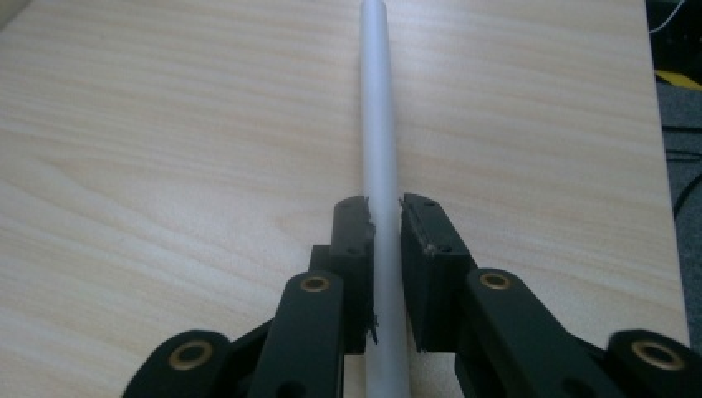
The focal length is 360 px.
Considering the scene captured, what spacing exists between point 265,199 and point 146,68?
9.1 cm

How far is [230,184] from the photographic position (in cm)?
13.3

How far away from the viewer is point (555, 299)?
0.111 meters

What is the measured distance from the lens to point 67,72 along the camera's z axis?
0.533 ft

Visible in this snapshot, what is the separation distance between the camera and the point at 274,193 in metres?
0.131

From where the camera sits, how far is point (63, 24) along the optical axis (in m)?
0.178

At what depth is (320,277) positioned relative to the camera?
0.070m

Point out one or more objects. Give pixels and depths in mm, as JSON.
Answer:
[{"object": "white rod", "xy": [376, 125], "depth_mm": 119}]

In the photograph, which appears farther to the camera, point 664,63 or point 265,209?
point 664,63

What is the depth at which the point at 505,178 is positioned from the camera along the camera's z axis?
0.131 metres

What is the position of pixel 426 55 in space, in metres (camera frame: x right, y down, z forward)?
(0.034, -0.064, 0.161)

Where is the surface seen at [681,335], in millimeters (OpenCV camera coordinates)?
(98, 40, 106)

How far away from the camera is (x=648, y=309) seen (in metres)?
0.109

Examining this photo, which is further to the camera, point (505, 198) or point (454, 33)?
point (454, 33)

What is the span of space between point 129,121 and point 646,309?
0.197 m

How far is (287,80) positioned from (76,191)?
0.092 metres

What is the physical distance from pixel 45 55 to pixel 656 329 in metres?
0.264

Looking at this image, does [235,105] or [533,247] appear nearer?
[533,247]
